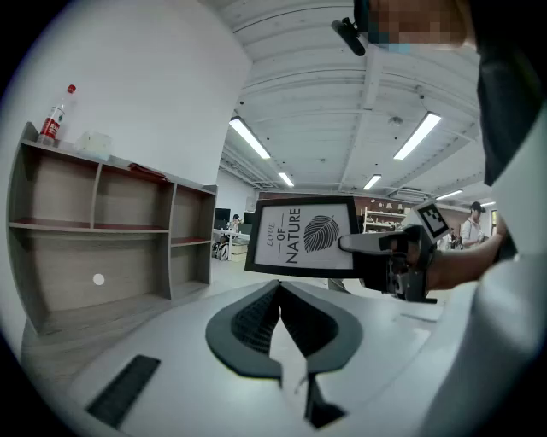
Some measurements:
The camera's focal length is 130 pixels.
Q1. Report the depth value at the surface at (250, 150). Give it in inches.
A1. 123.0 inches

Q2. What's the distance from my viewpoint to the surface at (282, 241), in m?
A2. 0.230 metres

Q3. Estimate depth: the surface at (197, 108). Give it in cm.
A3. 58.3 centimetres

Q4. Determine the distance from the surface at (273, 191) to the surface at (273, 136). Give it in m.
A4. 2.672 metres

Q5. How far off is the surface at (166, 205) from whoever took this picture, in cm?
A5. 48.1 centimetres

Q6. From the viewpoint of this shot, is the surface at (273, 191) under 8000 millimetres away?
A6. Yes

